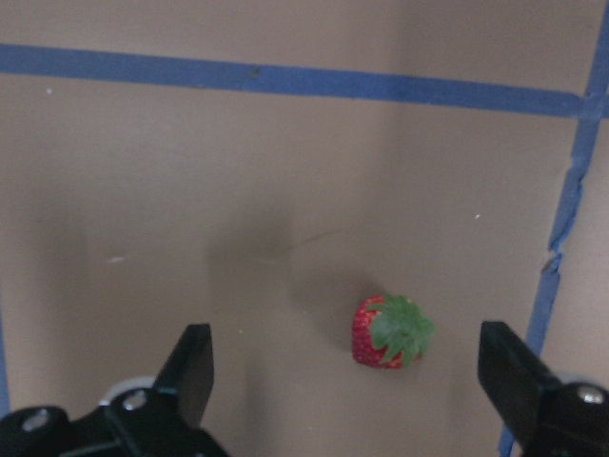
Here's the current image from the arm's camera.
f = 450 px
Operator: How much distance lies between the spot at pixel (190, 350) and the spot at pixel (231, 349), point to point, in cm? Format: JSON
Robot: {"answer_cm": 7.1}
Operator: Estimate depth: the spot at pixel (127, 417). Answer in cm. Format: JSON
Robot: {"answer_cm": 9.4}
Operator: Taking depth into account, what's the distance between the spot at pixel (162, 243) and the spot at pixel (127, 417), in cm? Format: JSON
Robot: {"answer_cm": 9.3}
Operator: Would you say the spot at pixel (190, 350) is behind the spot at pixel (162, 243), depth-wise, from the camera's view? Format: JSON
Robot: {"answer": false}
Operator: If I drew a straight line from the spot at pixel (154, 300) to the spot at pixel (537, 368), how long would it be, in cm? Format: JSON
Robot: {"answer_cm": 14.2}
